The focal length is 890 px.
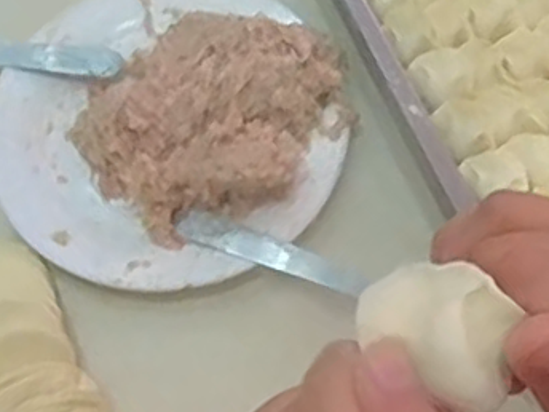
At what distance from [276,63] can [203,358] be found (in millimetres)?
187

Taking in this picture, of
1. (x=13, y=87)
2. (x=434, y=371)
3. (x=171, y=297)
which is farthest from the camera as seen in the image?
(x=13, y=87)

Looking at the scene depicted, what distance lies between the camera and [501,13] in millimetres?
590

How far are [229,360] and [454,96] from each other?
21.5cm

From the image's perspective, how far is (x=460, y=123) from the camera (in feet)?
1.810

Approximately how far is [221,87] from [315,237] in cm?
11.0

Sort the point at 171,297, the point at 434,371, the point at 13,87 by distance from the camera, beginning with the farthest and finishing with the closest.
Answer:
the point at 13,87 > the point at 171,297 > the point at 434,371

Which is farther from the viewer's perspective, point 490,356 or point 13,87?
point 13,87

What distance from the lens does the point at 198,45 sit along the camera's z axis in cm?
57.3

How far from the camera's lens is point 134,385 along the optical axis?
0.502 meters

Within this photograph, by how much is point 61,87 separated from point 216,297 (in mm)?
180

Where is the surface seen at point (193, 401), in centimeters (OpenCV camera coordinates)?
(-4.6, 11.1, 49.7)

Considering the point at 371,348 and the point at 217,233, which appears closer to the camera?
the point at 371,348

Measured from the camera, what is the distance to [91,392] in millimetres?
478

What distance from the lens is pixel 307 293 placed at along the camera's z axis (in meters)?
0.517

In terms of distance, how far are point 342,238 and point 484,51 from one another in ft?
0.512

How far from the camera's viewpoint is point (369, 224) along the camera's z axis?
542mm

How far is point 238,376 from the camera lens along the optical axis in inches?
19.82

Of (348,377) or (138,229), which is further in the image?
(138,229)

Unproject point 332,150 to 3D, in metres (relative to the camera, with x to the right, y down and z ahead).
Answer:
(0.036, -0.034, 0.553)

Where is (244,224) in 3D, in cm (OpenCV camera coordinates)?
(-1.8, 1.1, 53.7)

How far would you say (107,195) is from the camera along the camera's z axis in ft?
1.814

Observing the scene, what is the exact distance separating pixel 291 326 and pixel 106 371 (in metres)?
0.110
